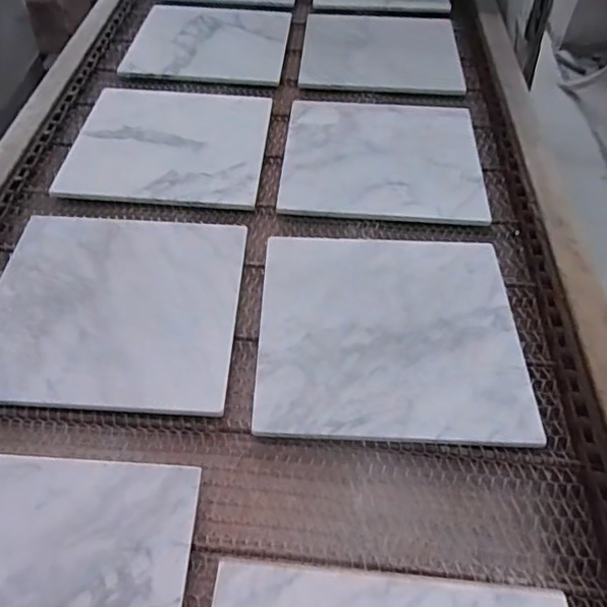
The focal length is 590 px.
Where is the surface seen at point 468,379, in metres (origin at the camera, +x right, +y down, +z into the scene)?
(0.181, 0.084, 0.654)

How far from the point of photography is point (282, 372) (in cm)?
64.9

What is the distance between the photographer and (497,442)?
608 millimetres

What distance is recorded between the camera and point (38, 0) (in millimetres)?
2163

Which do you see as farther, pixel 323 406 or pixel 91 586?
pixel 323 406

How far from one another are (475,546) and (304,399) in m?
0.22

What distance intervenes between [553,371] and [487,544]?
22.7cm

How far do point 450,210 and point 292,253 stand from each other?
0.24 metres

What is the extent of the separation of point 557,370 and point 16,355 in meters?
0.61

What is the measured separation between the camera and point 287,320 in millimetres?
706

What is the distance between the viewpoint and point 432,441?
0.61 m

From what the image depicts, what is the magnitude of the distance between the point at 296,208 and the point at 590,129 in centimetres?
186.8

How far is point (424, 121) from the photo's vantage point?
1.00 meters

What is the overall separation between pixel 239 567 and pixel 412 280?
0.40m

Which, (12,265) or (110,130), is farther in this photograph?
(110,130)

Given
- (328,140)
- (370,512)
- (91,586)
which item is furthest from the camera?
(328,140)

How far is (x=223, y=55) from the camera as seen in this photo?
45.16 inches

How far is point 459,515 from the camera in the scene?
1.865ft

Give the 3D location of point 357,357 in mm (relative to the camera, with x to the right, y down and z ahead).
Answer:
(61, 62, 665)

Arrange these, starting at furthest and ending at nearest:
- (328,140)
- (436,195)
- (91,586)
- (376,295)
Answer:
(328,140) → (436,195) → (376,295) → (91,586)

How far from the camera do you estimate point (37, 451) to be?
1.938ft

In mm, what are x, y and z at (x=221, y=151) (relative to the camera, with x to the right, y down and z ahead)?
(-129, -238, 935)

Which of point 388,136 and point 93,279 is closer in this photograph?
point 93,279
